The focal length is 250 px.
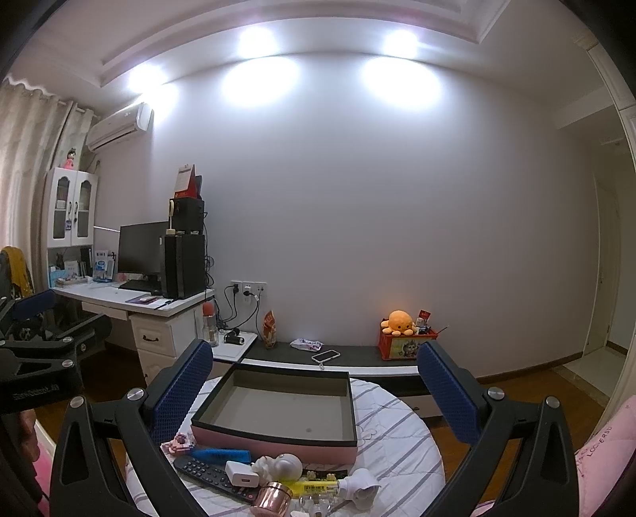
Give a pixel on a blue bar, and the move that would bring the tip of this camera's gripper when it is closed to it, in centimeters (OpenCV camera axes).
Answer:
(223, 454), offset (-14.1, 24.7, 15.6)

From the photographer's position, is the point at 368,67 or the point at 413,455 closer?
the point at 413,455

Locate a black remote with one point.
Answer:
[215,475]

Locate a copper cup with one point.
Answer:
(274, 496)

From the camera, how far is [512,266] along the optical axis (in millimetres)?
1365

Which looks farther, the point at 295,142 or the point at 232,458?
the point at 295,142

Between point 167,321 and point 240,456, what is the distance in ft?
3.109

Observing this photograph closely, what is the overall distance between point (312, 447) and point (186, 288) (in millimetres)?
1195

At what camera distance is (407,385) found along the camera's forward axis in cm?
114.3

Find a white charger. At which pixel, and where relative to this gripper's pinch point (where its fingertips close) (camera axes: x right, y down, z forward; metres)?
[241,474], offset (-0.100, 0.241, 0.111)

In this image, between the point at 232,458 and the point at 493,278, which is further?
the point at 493,278

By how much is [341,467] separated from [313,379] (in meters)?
0.242

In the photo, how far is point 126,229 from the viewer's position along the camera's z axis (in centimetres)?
138.9

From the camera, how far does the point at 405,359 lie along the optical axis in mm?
1282

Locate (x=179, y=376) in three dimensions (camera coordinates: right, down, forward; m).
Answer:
(-0.051, 0.039, 0.077)

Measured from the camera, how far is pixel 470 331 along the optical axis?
1446mm

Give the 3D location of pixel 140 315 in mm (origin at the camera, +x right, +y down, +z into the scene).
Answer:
(-890, 220, 1027)

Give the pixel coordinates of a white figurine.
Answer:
(280, 466)

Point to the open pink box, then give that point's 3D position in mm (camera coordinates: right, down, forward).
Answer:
(278, 438), at (-52, 252, 310)

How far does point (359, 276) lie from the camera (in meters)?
1.461

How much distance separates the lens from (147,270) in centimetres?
138.4

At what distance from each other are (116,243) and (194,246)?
1020 mm

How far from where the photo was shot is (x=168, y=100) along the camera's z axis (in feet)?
4.609
